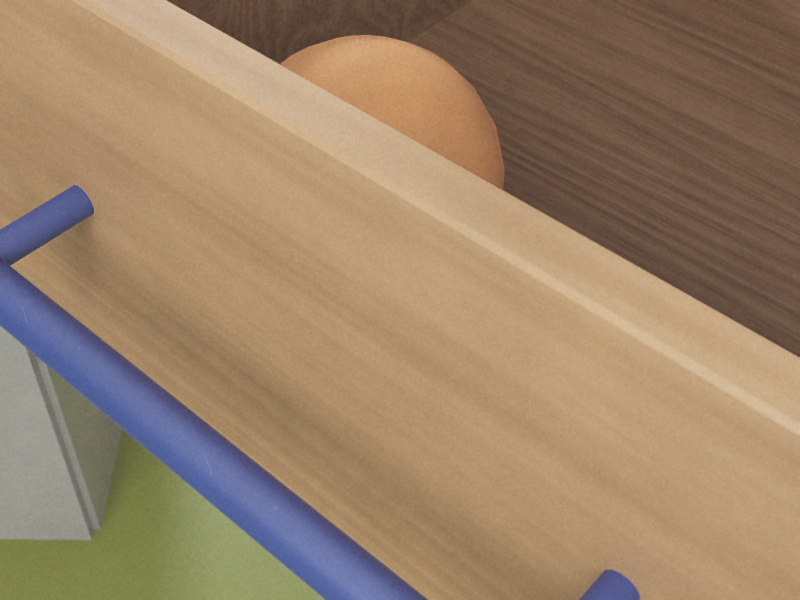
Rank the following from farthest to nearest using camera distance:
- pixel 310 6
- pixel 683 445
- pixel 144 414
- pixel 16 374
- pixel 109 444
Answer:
pixel 109 444 → pixel 16 374 → pixel 310 6 → pixel 144 414 → pixel 683 445

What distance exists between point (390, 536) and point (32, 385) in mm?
303

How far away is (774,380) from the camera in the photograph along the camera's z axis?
0.155 meters

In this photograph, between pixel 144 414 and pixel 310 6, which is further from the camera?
pixel 310 6

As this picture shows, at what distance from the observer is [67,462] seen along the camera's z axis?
55.7cm

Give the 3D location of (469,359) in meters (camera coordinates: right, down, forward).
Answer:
(0.012, 0.010, 0.193)

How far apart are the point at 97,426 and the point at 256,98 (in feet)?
1.425

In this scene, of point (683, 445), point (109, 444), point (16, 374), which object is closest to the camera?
point (683, 445)

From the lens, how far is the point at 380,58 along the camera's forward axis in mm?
283

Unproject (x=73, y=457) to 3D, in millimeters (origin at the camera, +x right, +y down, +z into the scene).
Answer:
(-158, 76, 560)

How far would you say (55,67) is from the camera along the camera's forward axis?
0.239 m

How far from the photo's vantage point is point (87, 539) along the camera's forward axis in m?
0.602

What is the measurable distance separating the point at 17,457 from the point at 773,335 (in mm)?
372

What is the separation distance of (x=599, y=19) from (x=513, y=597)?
0.260 meters

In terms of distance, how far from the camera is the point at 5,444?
0.543 m

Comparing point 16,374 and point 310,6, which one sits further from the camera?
point 16,374

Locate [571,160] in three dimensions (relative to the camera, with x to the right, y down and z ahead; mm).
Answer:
(55, -45, 371)

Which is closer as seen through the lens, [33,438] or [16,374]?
[16,374]

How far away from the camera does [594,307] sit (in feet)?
0.539

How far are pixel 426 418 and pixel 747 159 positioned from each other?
0.202 metres

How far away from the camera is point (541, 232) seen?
174 millimetres

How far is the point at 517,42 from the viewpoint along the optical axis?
0.416 metres

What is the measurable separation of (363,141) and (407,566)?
109 millimetres
